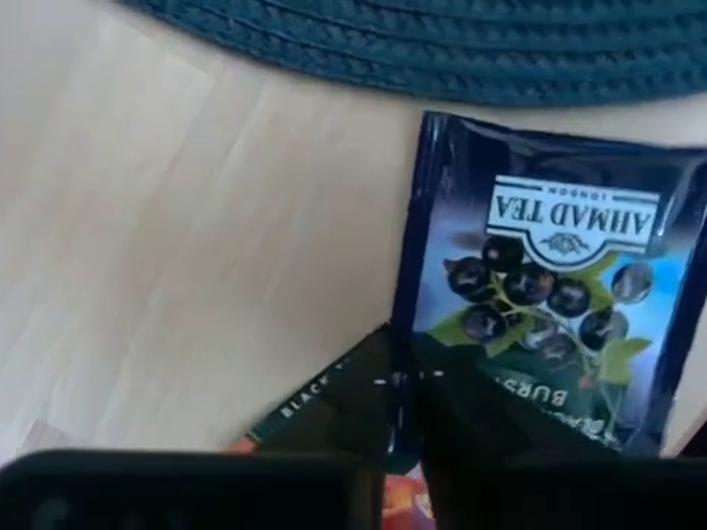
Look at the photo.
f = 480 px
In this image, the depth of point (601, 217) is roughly 97mm.
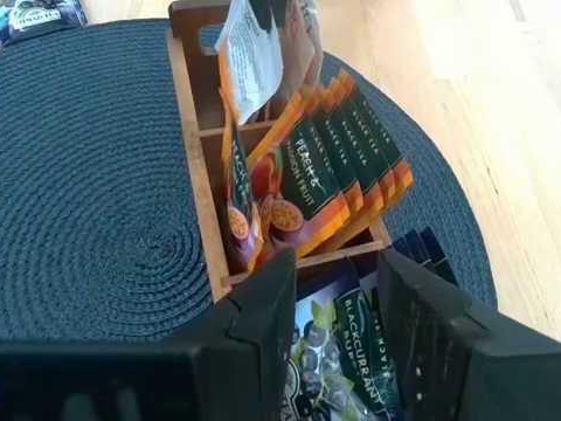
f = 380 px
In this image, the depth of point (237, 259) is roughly 164mm.
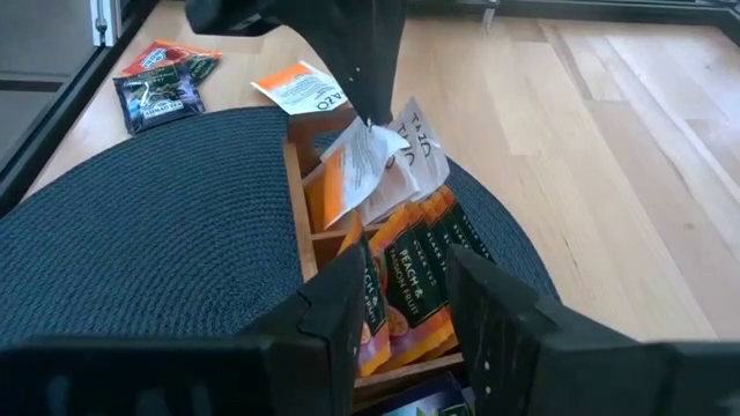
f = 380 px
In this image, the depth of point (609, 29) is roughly 471mm.
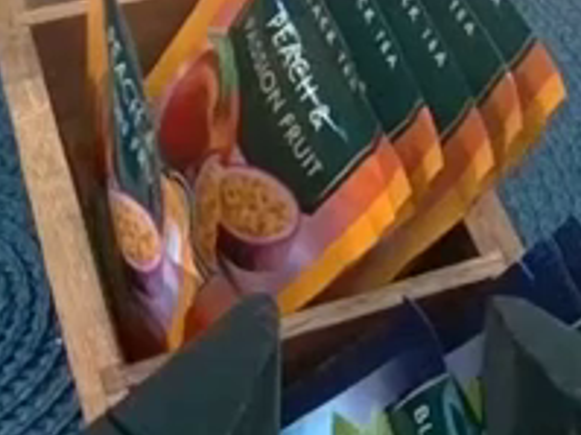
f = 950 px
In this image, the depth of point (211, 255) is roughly 168mm.
